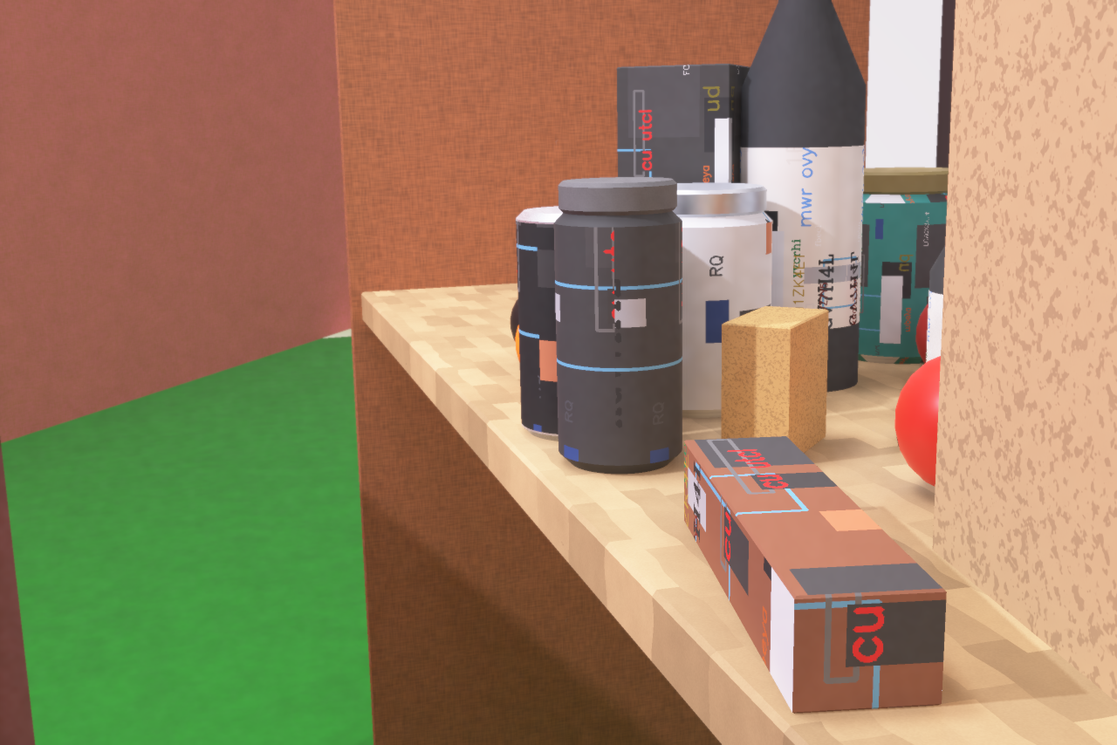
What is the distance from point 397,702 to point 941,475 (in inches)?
38.88

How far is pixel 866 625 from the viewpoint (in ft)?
1.187

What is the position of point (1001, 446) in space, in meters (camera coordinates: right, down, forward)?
(0.154, 0.026, 0.436)

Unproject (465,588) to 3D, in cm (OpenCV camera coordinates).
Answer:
(-10.1, 23.4, 136.1)

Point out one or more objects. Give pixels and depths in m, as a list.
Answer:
- box [775, 375]: 0.614 m

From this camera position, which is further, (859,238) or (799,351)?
(859,238)

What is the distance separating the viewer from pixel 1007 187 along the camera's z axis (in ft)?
1.389

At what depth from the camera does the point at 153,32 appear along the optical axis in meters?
4.045

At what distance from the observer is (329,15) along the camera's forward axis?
503.8 centimetres

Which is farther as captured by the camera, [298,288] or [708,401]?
[298,288]

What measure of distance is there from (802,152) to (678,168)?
0.077 m

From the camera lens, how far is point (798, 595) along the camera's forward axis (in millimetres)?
359

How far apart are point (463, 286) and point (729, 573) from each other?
87.7 cm

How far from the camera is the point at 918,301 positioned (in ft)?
2.773

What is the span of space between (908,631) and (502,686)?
42.55 inches

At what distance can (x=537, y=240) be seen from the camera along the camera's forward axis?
2.149ft

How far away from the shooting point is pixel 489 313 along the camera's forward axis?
1.116 m

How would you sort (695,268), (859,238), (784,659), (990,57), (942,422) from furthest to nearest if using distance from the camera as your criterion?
1. (859,238)
2. (695,268)
3. (942,422)
4. (990,57)
5. (784,659)
